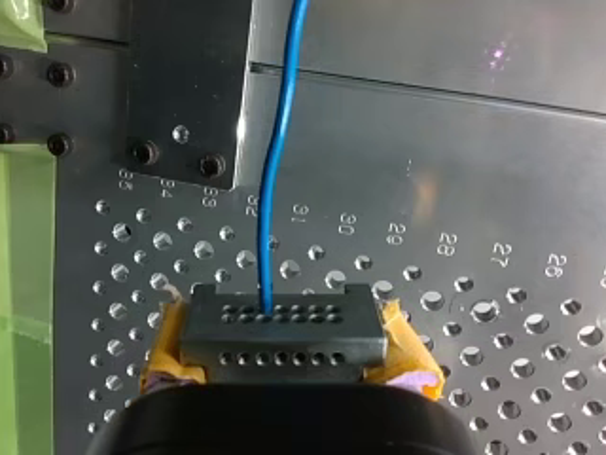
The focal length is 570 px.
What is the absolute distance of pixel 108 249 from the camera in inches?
10.27

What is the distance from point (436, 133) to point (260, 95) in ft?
0.229

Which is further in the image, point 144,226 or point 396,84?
point 144,226

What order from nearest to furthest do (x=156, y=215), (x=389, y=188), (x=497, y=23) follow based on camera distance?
(x=497, y=23)
(x=389, y=188)
(x=156, y=215)

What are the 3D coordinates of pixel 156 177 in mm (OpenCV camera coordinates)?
(-63, -21, 241)

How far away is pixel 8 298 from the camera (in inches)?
11.04

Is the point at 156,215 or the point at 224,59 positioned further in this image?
the point at 156,215

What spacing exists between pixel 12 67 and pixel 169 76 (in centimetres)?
7.6

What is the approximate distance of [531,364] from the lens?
0.235 meters

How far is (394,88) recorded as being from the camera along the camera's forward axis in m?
0.217

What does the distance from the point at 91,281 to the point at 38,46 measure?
10.7cm

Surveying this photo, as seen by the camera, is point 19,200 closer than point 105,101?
No

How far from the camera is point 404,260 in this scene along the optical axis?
234 mm

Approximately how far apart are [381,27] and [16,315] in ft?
0.726

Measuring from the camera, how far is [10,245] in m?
0.272

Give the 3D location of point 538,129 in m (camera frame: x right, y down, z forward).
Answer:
(0.084, -0.035, 0.211)

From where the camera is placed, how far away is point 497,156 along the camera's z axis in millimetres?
216

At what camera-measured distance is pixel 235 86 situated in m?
0.224

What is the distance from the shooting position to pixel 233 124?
228 millimetres

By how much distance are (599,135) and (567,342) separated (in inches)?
3.15

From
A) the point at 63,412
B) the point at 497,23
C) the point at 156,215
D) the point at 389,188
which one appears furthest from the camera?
the point at 63,412

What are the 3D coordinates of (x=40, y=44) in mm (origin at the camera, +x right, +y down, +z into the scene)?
(-111, -78, 240)

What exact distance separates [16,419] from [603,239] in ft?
0.974
